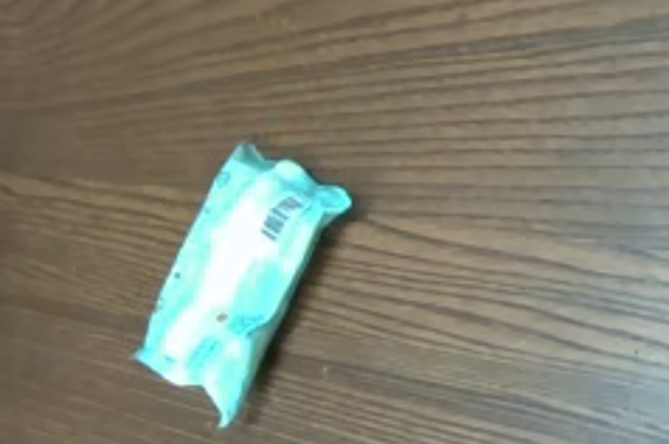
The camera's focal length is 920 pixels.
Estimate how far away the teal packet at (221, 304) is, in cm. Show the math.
Physical size: about 12.2 cm
Opposite edges: (178, 383), (297, 166)
Size in the image = sqrt((297 - 178)^2 + (383 - 166)^2) = 247 px
Depth = focal length * physical size / size in the image = 920 * 12.2 / 247 = 45.4 cm
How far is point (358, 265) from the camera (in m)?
0.451
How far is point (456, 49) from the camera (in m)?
0.444
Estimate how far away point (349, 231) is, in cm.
45.5
